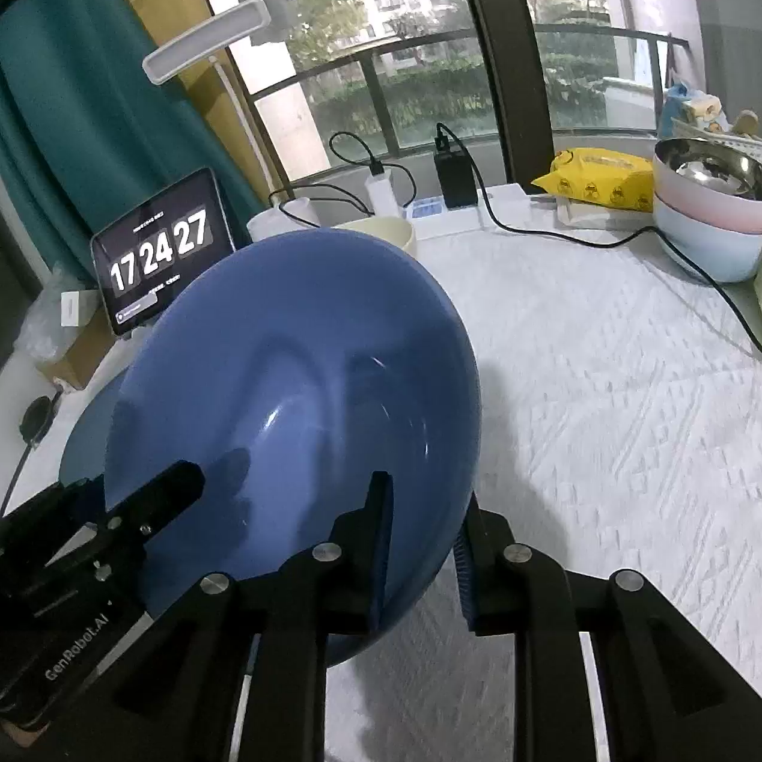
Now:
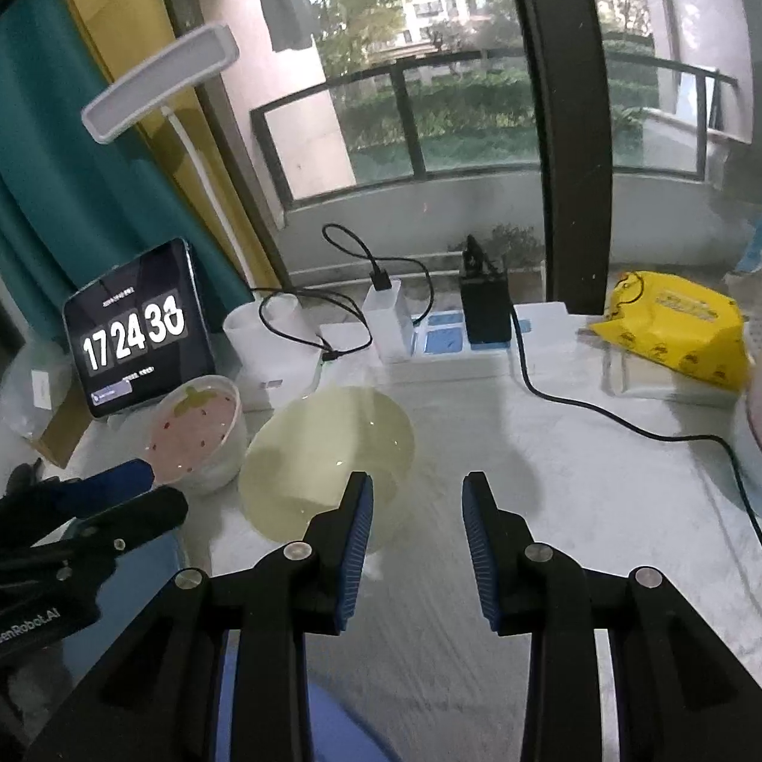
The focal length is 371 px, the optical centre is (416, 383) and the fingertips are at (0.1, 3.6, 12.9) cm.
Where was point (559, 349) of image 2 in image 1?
[516, 204]
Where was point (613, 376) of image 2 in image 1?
[561, 215]
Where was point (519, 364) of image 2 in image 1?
[487, 213]
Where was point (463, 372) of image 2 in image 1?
[445, 230]
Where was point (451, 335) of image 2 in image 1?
[432, 207]
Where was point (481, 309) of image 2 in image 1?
[452, 179]
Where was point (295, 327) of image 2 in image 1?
[310, 216]
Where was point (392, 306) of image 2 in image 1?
[386, 180]
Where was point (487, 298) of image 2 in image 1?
[455, 169]
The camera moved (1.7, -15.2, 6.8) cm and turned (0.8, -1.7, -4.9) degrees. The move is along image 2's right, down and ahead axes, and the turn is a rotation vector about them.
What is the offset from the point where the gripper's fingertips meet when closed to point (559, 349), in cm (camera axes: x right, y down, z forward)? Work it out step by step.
In image 1: (516, 204)
Lens distortion: too large to triangulate
Depth by eye: about 29.6 cm
Right of the camera: about 12.1 cm
Down from the camera: about -2.9 cm
From the fingertips = (right, down, depth) - fingertips = (12.1, -2.9, 29.6) - (0.1, 3.6, 12.9) = (12.0, -6.5, 16.7) cm
Would closing now pinch that exact spot? no
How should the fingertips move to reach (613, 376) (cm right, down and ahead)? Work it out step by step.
In image 1: (561, 215)
Lens distortion: too large to triangulate
Depth by eye: about 27.4 cm
Right of the camera: about 16.2 cm
Down from the camera: about -0.6 cm
From the fingertips = (right, down, depth) - fingertips = (16.2, -0.6, 27.4) - (0.1, 3.6, 12.9) = (16.1, -4.2, 14.5) cm
Would closing now pinch that exact spot? no
